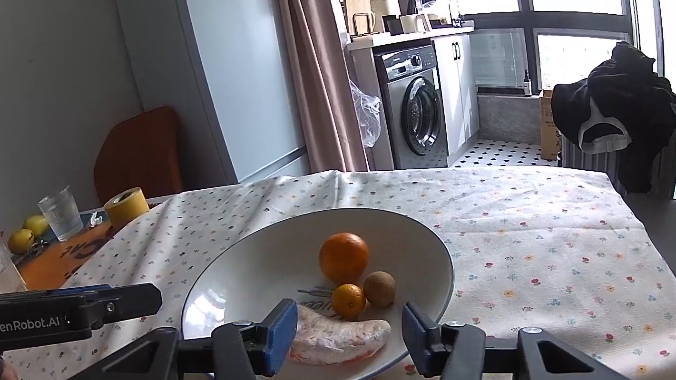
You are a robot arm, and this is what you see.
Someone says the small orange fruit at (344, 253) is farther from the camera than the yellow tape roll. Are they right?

No.

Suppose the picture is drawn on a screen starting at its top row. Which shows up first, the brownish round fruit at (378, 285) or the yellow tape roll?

The yellow tape roll.

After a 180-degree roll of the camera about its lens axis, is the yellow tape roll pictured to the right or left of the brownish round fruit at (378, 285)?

Right.

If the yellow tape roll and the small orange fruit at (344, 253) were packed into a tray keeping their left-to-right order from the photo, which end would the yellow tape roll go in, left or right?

Left.

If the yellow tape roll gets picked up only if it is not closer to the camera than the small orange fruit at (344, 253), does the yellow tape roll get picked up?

Yes.

